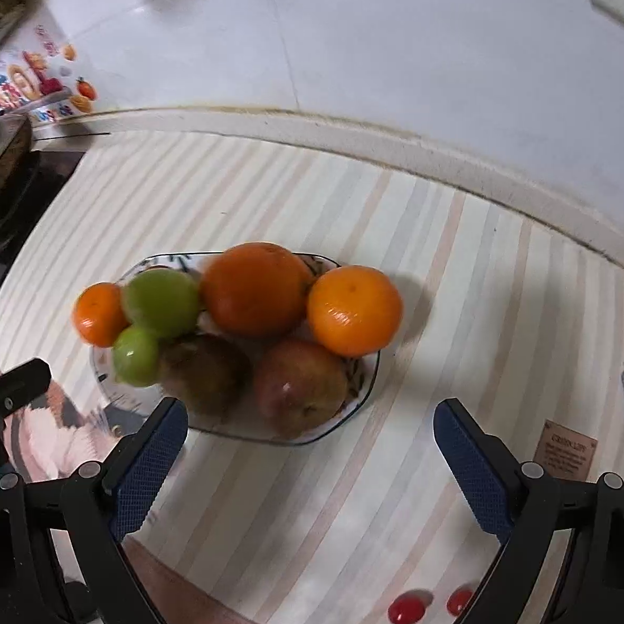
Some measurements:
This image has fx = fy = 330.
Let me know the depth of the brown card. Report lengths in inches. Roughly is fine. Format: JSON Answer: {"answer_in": 8}
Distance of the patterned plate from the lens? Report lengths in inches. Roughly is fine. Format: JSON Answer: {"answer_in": 9}
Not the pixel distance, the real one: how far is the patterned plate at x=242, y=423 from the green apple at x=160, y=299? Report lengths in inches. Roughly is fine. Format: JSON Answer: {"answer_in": 4}
